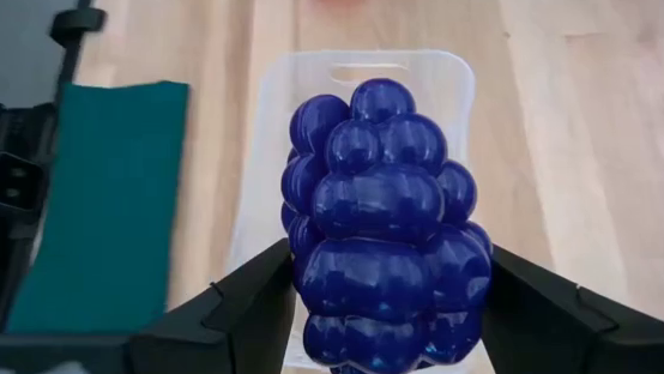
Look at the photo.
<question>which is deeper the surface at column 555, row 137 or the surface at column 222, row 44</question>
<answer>The surface at column 222, row 44.</answer>
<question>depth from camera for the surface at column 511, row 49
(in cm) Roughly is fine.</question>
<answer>33 cm.</answer>
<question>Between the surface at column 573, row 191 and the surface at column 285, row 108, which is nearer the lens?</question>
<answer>The surface at column 573, row 191.</answer>
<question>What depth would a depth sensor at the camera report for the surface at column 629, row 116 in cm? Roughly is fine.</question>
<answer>29 cm.</answer>
